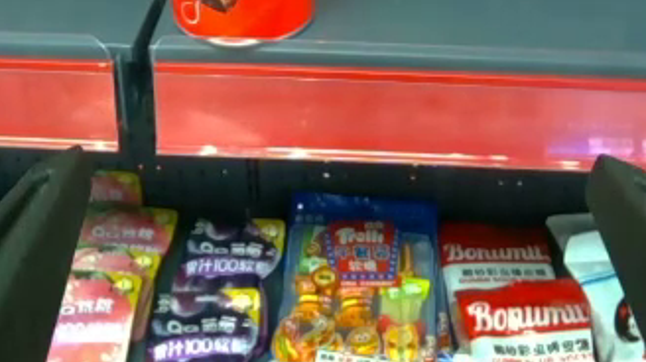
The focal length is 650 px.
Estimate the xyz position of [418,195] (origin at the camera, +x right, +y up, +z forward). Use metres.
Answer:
(0.105, -0.018, 0.731)

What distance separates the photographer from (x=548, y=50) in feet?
0.923

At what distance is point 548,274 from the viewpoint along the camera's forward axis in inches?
25.97

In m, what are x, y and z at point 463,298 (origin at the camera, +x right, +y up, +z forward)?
(0.136, -0.115, 0.635)

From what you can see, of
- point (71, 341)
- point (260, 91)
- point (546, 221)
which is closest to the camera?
point (260, 91)

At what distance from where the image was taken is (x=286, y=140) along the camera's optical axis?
0.281 m

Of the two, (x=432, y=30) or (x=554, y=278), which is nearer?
(x=432, y=30)

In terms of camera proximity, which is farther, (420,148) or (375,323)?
(375,323)

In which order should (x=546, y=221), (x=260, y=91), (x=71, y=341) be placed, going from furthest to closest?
(x=546, y=221) → (x=71, y=341) → (x=260, y=91)

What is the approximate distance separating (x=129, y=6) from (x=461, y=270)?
0.474 m

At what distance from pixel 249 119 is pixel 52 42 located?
93 mm

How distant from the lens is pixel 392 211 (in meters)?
0.703

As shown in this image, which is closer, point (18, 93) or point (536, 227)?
point (18, 93)

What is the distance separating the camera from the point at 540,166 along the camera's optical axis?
282mm

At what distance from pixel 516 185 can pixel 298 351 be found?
31.7 centimetres

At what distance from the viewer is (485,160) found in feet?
0.925

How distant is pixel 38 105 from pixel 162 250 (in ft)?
1.340

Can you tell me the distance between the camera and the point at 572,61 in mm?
277

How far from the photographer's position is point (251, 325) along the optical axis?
2.039ft

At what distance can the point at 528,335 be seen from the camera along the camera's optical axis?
603 mm

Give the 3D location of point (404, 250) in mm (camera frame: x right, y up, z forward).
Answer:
(83, -73, 671)

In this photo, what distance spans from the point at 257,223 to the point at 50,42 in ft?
1.424

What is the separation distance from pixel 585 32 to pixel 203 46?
0.168 meters
